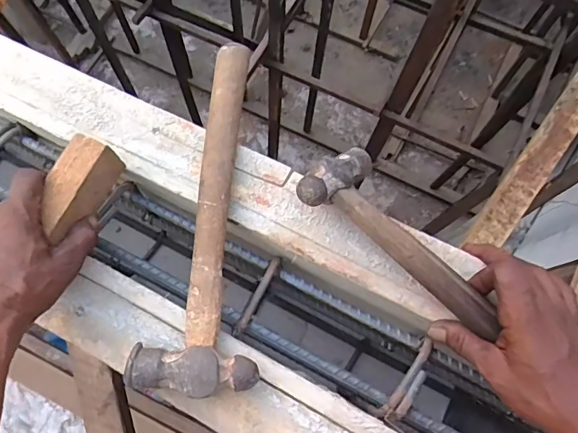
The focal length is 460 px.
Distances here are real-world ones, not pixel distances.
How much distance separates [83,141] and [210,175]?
0.115 m

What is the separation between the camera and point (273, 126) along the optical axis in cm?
269.8

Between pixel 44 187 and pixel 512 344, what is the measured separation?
1.282 feet

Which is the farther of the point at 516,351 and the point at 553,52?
the point at 553,52

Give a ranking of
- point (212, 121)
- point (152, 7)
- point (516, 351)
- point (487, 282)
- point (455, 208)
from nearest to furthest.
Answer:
point (516, 351) < point (487, 282) < point (212, 121) < point (152, 7) < point (455, 208)

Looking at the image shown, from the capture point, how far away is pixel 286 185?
43.9cm

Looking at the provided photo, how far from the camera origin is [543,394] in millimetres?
329

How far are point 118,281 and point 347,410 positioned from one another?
22.8cm

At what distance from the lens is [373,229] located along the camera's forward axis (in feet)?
1.311

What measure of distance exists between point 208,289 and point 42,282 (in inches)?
5.09

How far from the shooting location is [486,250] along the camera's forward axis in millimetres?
417

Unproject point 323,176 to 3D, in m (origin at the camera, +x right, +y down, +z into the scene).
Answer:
(0.029, -0.034, 0.398)

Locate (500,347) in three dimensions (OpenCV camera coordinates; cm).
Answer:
(16.1, 10.1, 36.8)

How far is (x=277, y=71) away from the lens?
7.093 feet

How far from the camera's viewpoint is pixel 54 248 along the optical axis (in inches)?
14.28

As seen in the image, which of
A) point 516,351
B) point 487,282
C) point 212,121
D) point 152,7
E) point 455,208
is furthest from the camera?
point 455,208

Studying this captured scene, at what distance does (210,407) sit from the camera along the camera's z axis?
0.384 metres

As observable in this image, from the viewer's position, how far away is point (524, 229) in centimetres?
198.6

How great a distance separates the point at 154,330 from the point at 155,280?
5.5cm

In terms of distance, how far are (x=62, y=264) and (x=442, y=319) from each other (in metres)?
0.316

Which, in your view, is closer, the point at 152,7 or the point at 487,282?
the point at 487,282

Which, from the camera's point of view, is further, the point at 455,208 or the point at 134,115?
the point at 455,208

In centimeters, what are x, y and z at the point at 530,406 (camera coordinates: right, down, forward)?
(17.0, 13.4, 33.9)
